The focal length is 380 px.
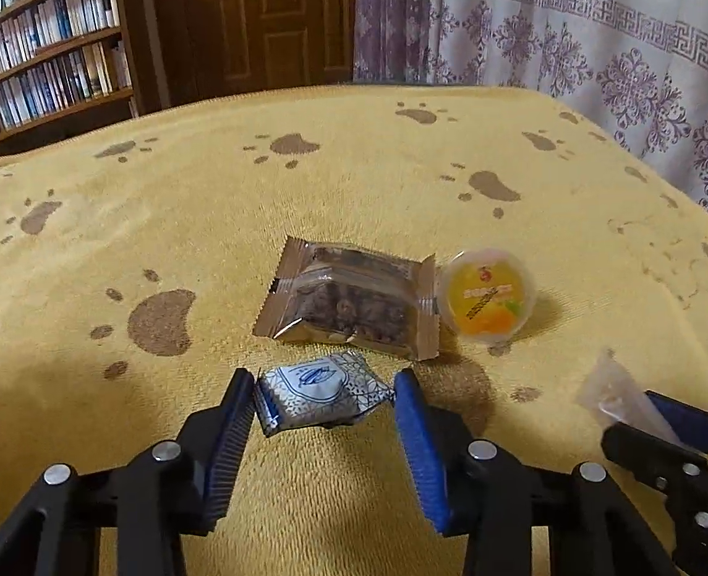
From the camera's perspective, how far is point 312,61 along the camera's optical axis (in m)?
1.384

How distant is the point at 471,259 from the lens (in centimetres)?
16.1

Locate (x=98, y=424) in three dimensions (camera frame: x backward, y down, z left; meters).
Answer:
(-0.131, 0.061, 0.110)

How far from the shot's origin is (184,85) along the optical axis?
4.328 ft

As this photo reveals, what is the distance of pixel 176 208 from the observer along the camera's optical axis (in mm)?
235

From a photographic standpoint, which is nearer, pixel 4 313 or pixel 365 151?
pixel 4 313

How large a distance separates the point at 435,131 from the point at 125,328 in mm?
311

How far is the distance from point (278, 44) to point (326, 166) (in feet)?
4.560

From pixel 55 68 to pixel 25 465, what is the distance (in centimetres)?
159.7

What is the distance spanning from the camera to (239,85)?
4.551 feet

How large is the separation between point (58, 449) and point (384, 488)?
141 mm

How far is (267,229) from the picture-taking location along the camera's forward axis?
0.225 metres

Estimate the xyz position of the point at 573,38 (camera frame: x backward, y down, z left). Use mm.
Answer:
(-452, -408, -377)

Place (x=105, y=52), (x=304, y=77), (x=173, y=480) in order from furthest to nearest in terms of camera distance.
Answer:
(x=304, y=77) → (x=105, y=52) → (x=173, y=480)

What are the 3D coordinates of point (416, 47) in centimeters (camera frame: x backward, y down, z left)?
(-104.8, -77.6, -21.9)

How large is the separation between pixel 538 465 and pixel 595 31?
0.645 metres

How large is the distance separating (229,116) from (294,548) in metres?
0.371

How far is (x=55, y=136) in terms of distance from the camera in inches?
47.05

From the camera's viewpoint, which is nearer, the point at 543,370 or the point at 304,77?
the point at 543,370

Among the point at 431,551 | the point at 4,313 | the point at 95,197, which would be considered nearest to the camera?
the point at 431,551

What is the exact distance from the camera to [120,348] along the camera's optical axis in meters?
0.159

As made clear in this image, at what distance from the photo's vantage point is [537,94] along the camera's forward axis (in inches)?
18.13

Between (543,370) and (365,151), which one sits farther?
(365,151)
